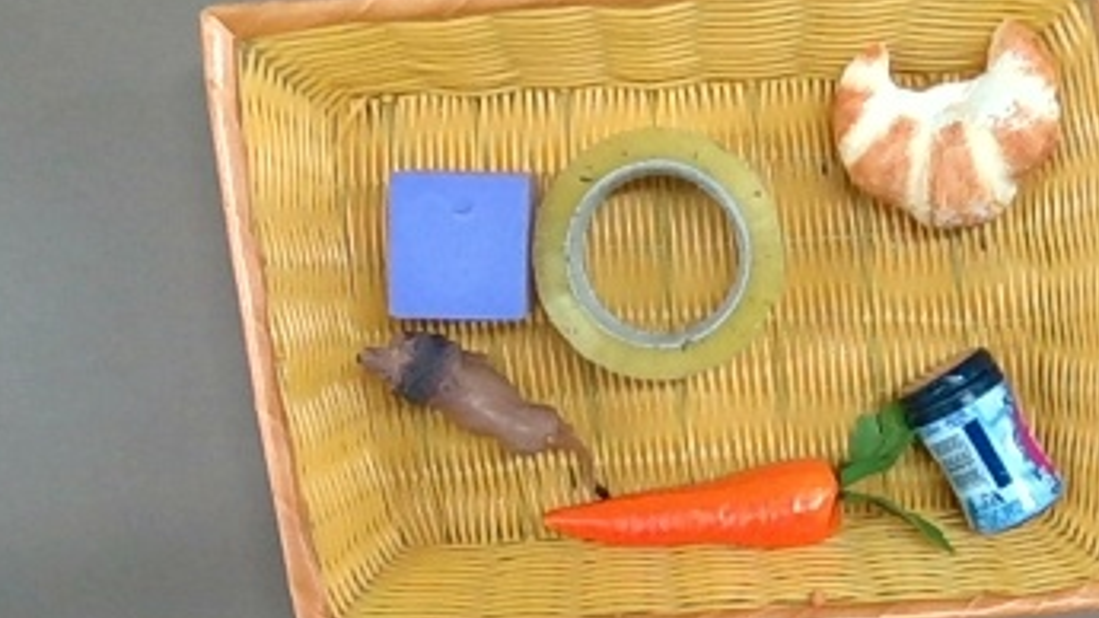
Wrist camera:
open gripper how much for the tape? 115 mm
need width of the purple cube 60 mm
What is the true 3D distance from the tape at (603, 336) to the croissant at (941, 151)? 171 mm
How distant is the purple cube at (453, 224) from the tray at (412, 520)? 156 mm
which is deeper the purple cube or the tray The tray
